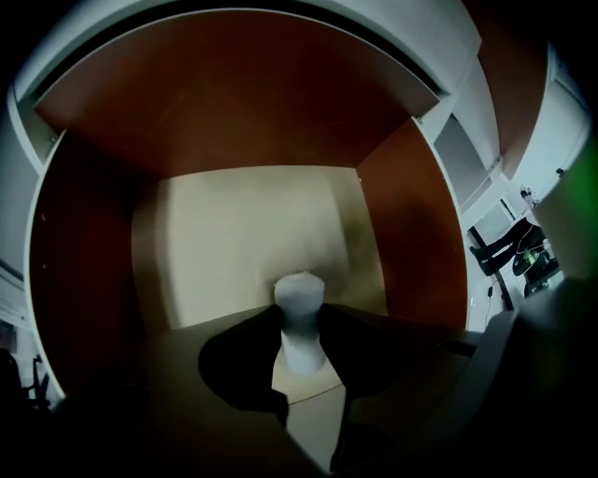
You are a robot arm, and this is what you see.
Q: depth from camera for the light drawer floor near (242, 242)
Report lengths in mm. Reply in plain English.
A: The light drawer floor near (242, 242) sits 129 millimeters from the camera.
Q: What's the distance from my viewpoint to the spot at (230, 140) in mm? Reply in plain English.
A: In this image, the depth of the spot at (230, 140) is roughly 101 millimeters.
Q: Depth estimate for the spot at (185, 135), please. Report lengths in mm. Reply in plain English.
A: In this image, the depth of the spot at (185, 135) is roughly 80 millimeters.
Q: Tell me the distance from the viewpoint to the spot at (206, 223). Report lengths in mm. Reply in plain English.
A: The image puts the spot at (206, 223) at a depth of 122 millimeters.
